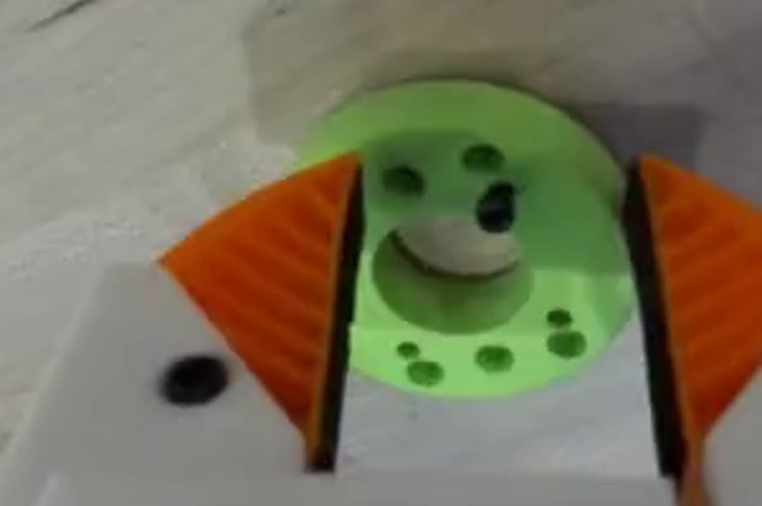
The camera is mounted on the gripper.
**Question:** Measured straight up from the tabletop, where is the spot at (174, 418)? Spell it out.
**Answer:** one hundred twenty-five millimetres

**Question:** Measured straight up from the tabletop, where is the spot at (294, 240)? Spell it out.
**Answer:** ninety-one millimetres

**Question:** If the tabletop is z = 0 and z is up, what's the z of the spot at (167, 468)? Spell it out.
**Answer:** one hundred thirty-two millimetres

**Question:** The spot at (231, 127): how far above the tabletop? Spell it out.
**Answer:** zero millimetres

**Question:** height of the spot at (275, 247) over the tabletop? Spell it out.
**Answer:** ninety-three millimetres

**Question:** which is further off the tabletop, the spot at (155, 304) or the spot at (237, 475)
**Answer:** the spot at (237, 475)

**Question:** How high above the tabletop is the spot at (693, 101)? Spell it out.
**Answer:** zero millimetres

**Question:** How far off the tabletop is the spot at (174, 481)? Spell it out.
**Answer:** one hundred thirty-four millimetres

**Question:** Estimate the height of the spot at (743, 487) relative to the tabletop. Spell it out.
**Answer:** one hundred twenty-nine millimetres

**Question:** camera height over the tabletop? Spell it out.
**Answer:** one hundred eighty-three millimetres

